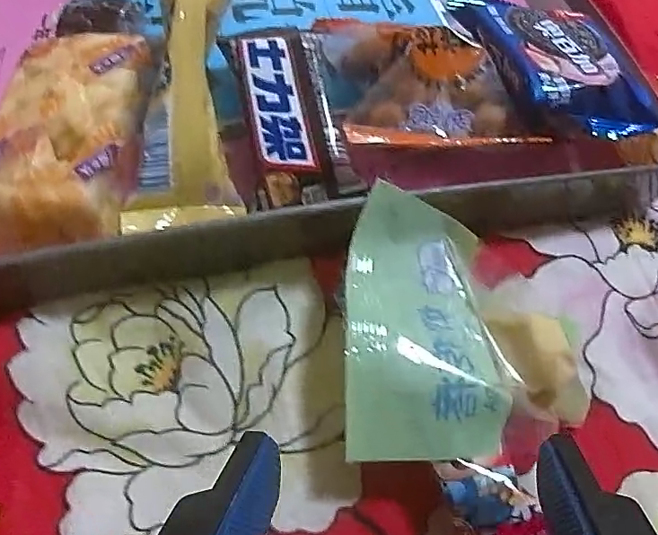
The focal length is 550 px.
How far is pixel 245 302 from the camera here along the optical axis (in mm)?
168

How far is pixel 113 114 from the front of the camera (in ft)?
0.521

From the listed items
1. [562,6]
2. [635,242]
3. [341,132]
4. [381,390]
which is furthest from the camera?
[562,6]

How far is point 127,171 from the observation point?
0.162m

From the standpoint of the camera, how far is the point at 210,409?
0.154 m

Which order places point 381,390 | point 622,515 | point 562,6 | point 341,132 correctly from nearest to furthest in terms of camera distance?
point 622,515, point 381,390, point 341,132, point 562,6

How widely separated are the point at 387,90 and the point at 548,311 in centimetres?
9.6

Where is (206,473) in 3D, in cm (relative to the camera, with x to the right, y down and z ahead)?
(-3.6, 5.7, 14.6)

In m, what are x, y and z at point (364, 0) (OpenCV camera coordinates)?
(0.014, -0.131, 0.249)

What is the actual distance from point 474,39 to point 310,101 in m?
0.072

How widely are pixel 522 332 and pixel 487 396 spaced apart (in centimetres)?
2.6

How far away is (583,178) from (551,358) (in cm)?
6.9

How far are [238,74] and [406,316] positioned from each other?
10.4cm

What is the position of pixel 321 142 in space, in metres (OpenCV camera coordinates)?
(-0.003, -0.040, 0.175)

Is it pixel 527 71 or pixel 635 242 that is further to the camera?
pixel 635 242

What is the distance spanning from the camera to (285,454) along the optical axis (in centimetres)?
15.1

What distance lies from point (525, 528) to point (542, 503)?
34 millimetres

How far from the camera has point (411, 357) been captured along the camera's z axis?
0.454 feet

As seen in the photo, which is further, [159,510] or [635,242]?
[635,242]

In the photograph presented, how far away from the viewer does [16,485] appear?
0.131m

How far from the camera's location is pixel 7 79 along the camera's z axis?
19.4 cm

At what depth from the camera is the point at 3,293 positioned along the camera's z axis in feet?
0.461

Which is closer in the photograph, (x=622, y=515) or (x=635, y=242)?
(x=622, y=515)
